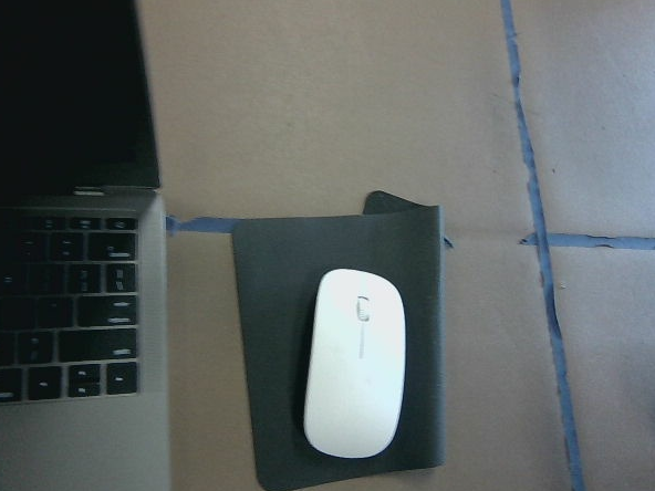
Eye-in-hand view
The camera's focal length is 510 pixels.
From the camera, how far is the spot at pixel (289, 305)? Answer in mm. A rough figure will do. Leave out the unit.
324

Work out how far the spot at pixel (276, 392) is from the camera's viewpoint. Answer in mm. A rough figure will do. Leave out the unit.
310

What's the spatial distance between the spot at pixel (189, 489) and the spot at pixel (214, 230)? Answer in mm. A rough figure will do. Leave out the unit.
150

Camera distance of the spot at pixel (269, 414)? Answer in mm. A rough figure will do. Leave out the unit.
306

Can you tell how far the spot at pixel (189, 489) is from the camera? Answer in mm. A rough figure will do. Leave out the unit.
283

